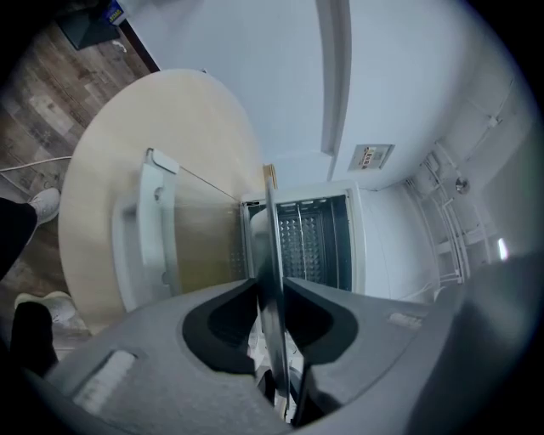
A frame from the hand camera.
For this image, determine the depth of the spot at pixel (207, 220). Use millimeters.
Around 191 millimeters.
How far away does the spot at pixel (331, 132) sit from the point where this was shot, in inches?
Depth: 47.0 inches.
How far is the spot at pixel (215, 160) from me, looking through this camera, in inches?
Maybe 9.2 inches.
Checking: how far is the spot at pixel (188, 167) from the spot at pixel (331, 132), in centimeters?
Roughly 156.4 centimeters.
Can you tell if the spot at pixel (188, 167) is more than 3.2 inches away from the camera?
Yes.
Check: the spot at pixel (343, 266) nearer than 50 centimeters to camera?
Yes.
